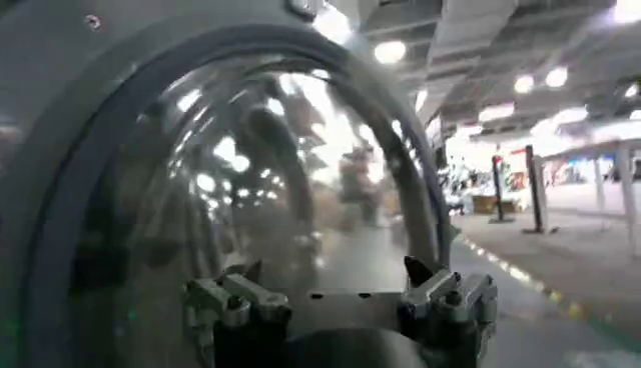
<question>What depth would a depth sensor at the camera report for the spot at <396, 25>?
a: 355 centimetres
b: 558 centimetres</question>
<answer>b</answer>
